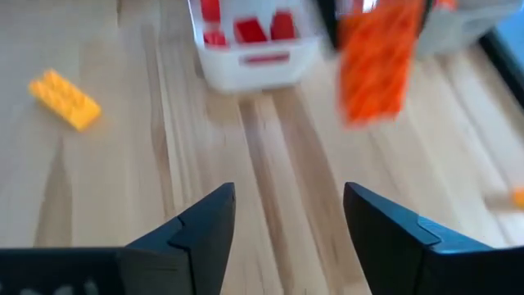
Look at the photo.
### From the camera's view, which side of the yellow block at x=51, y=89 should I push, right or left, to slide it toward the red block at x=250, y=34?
Left.

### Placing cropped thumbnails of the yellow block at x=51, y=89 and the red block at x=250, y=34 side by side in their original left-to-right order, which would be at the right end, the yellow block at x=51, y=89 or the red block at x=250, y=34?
The red block.

